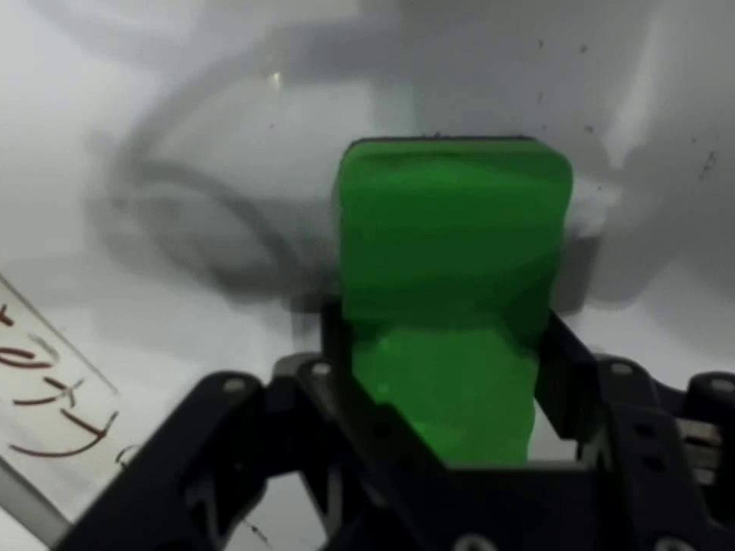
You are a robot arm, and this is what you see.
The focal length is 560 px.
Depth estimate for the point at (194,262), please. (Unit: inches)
6.6 in
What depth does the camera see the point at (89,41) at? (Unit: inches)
5.6 in
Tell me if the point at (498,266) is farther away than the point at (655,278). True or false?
False
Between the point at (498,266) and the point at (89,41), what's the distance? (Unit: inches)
4.7 in
